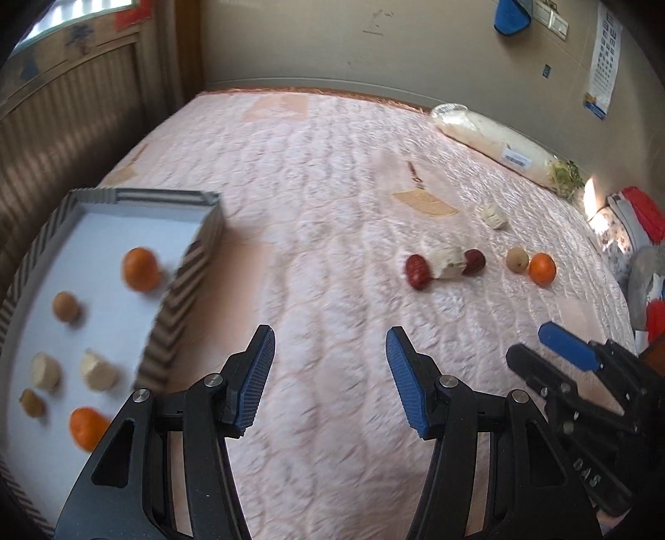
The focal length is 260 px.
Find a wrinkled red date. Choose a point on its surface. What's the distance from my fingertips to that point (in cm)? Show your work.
Where the fingertips would meet: at (328, 338), depth ≈ 13.1 cm
Wrinkled red date: at (416, 268), depth ≈ 18.4 cm
Forward = object depth - fingertip depth = 18.4 - 13.1 = 5.3 cm
Right of the fingertips ≈ 6.6 cm
Down from the fingertips ≈ -3.7 cm
Distance = √(forward² + right² + down²) = √(5.3² + 6.6² + (-3.7)²) = 9.2 cm
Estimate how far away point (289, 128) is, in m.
0.320
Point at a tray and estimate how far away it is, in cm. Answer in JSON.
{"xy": [125, 319], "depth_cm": 14.3}
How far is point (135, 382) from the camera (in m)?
0.093
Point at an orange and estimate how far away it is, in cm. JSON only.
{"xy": [541, 268], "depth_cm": 19.3}
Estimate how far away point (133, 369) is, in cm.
12.5
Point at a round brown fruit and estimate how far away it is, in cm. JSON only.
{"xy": [474, 257], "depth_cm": 19.4}
